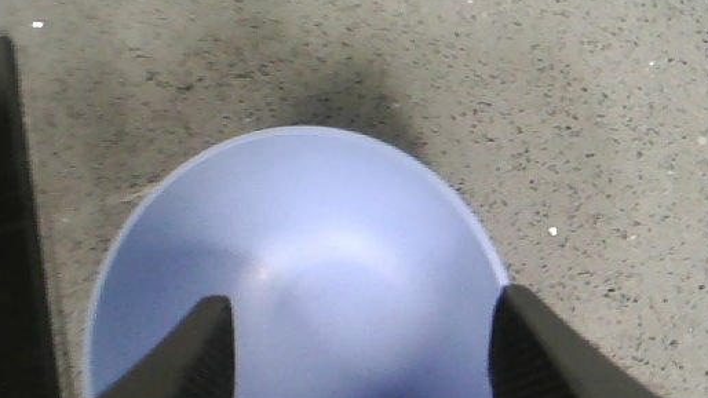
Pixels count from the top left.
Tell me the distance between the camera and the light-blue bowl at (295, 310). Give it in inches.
12 inches
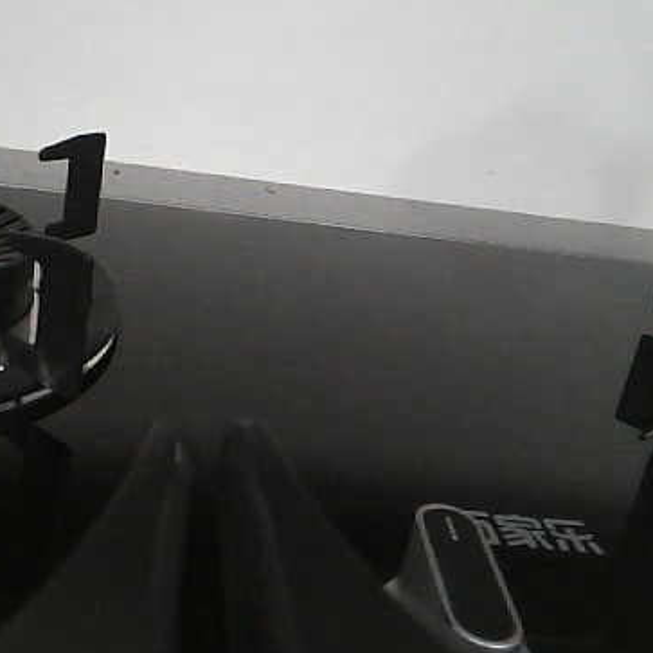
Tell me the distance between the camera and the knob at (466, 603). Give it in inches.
7 inches
